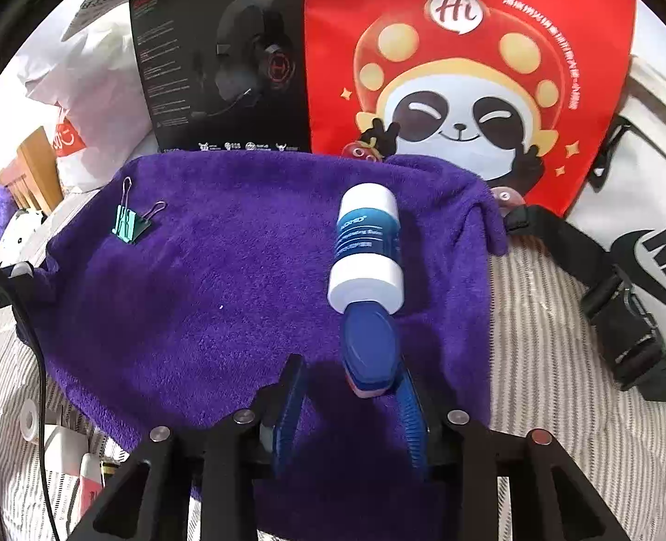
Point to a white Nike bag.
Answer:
(661, 262)

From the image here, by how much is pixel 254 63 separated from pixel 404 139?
144mm

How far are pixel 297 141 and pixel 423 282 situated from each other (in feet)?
0.565

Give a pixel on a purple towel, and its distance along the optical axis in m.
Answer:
(197, 309), 0.154 m

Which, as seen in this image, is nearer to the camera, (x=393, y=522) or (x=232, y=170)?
(x=393, y=522)

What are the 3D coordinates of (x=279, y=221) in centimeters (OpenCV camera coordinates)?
(-3.8, -3.5, 19.7)

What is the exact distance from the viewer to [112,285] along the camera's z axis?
0.557 feet

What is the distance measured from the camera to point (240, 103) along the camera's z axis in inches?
8.75

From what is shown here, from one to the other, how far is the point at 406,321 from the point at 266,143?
0.211 m

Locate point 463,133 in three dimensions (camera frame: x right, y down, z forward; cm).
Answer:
(8.8, -9.7, 16.6)

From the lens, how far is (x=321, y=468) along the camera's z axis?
9.9 centimetres

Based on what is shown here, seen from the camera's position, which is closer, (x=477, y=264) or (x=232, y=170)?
(x=477, y=264)

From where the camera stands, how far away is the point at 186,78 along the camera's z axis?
0.682 feet

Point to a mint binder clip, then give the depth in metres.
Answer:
(130,225), 0.194 metres

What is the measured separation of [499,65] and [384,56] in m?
0.076

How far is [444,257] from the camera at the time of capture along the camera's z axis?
166 millimetres

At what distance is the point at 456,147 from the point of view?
0.573 feet

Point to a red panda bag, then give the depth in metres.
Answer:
[475, 77], 0.135 metres

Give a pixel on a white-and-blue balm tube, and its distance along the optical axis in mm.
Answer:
(367, 246), 132 mm

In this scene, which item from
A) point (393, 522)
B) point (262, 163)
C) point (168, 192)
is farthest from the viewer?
point (168, 192)

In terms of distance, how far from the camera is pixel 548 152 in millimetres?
149

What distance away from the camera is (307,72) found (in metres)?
0.175
